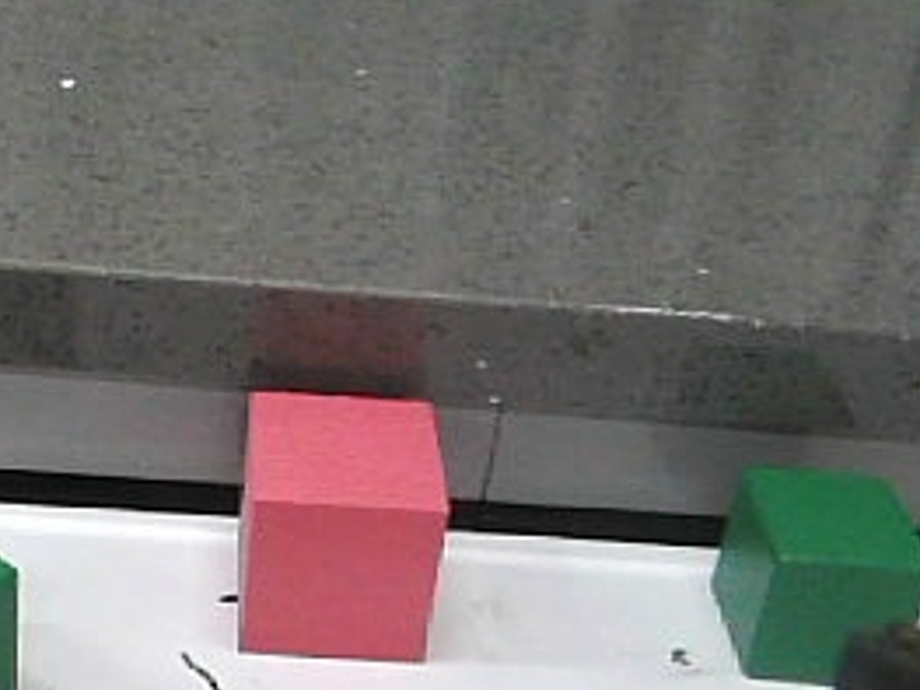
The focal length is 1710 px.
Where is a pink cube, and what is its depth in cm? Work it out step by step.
Location: (344, 530)
Endpoints: (336, 657), (351, 402)
Apparent size = sqrt((351 - 336)^2 + (657 - 402)^2) = 255 px
True size ≈ 8.0 cm
Distance from the camera = focal length * true size / apparent size = 1710 * 8.0 / 255 = 53.6 cm
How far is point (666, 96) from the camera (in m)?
0.713
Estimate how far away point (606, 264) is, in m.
0.577
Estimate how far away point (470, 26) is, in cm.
76.8
